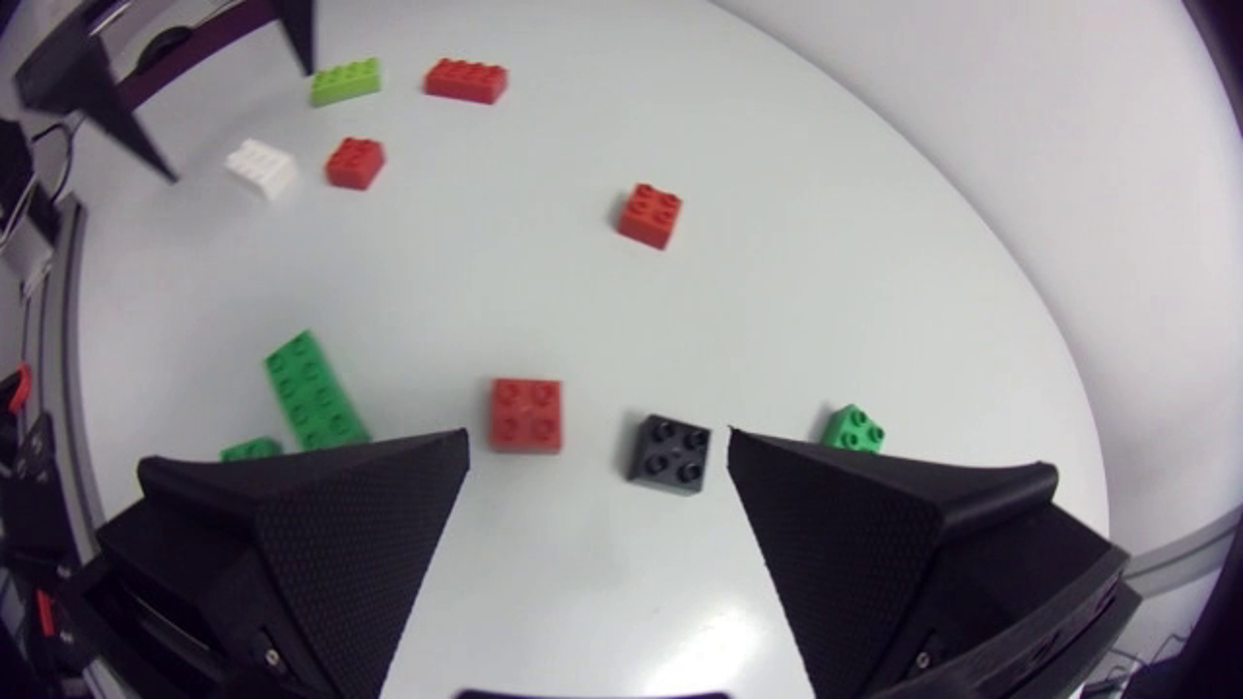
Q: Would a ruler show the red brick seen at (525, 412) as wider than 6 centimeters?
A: no
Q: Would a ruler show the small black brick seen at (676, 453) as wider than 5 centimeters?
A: no
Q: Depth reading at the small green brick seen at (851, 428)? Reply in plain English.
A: I'd say 21.5 centimeters.
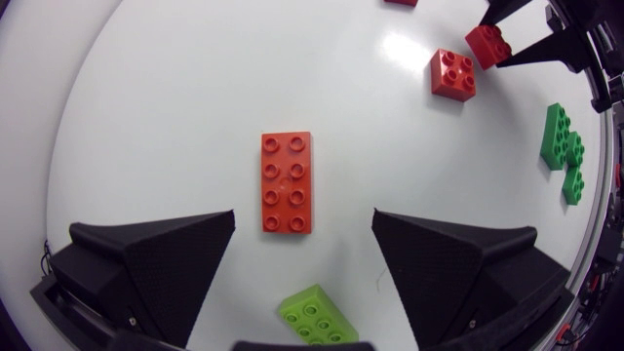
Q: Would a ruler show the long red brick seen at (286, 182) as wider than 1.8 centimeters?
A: yes
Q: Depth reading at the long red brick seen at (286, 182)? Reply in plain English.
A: I'd say 13.3 centimeters.
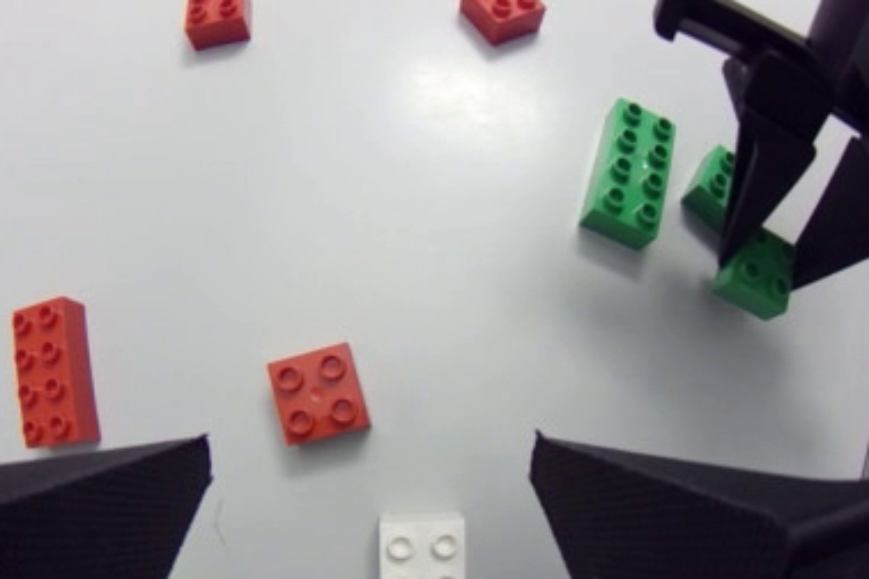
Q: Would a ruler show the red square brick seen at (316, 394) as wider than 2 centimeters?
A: yes
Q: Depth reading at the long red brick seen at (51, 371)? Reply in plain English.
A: I'd say 19.3 centimeters.
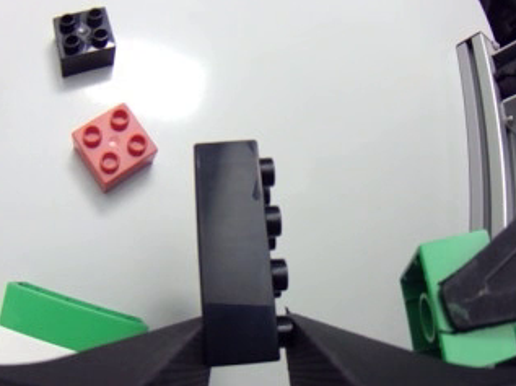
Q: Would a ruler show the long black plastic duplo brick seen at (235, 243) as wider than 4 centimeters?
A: no
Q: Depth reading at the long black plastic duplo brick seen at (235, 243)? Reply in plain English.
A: I'd say 11.3 centimeters.
